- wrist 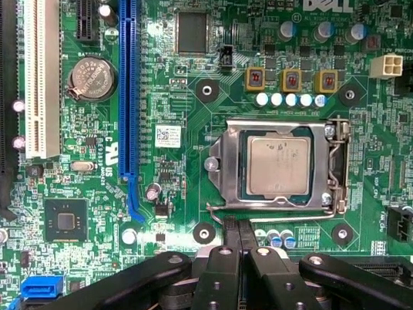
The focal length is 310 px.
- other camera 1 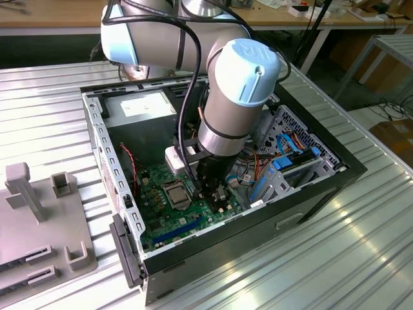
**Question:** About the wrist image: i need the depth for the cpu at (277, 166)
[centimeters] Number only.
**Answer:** 16

